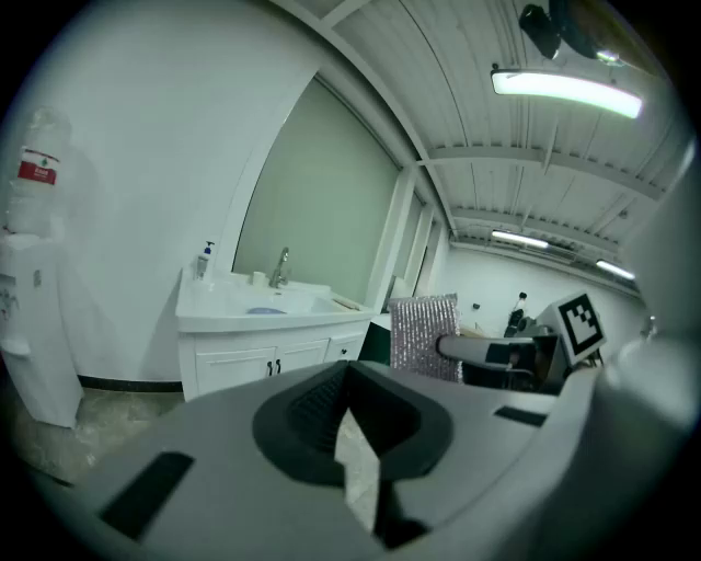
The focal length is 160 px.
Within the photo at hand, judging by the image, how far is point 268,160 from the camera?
88.1 cm

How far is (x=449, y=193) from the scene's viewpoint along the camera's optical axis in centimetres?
263.2

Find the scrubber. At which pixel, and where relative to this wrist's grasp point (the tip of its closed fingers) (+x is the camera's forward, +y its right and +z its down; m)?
[425,333], offset (0.075, 0.084, 0.010)

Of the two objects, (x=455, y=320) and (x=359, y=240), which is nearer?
(x=455, y=320)

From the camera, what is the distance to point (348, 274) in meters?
1.740

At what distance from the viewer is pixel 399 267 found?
2.640m

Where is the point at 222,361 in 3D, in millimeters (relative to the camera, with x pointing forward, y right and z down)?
(436, -417, 264)

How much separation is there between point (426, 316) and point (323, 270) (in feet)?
4.364

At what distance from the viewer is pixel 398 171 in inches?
77.80

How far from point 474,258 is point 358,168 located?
4184mm

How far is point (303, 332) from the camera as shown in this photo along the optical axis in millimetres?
665

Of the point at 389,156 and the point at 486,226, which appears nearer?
the point at 389,156

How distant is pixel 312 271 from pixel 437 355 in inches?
50.94

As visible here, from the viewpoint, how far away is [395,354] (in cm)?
18.6

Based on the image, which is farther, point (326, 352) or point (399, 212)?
point (399, 212)

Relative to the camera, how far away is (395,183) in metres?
1.992

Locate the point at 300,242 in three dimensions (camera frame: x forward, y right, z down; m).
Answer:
(1.233, -0.377, -0.298)

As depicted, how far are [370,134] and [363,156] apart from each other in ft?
1.092
